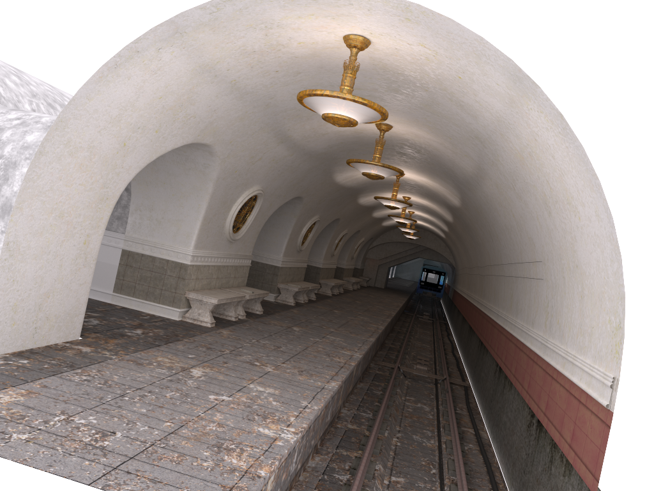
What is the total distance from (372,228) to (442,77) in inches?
868

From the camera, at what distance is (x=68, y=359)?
19.8ft

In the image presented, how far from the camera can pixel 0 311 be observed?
5.60 meters

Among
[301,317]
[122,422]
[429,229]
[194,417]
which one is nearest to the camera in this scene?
[122,422]

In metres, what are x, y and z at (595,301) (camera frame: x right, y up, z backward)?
(2.48, -0.52, -5.22)

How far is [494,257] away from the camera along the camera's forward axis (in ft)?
42.3

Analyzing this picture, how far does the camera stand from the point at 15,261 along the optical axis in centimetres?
566

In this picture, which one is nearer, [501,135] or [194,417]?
[194,417]

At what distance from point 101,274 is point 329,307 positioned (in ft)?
27.1

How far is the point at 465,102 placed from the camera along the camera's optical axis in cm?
660

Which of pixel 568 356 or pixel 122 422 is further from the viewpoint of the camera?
pixel 568 356

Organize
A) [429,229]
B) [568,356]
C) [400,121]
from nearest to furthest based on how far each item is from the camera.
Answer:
[568,356], [400,121], [429,229]

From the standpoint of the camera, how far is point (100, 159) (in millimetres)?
6357

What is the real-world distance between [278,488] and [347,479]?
8.41 feet

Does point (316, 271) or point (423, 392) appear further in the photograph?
point (316, 271)

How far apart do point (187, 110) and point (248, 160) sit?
278 cm

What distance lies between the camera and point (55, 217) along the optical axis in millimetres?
6059

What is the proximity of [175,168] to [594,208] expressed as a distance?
662 centimetres

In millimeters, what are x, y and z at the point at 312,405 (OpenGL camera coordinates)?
(-160, -1781, -6306)

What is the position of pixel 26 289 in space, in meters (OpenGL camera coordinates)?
(-3.13, -0.46, -5.90)

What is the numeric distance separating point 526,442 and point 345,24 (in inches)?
225

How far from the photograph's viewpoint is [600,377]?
479 centimetres

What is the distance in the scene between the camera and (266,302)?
15.1m
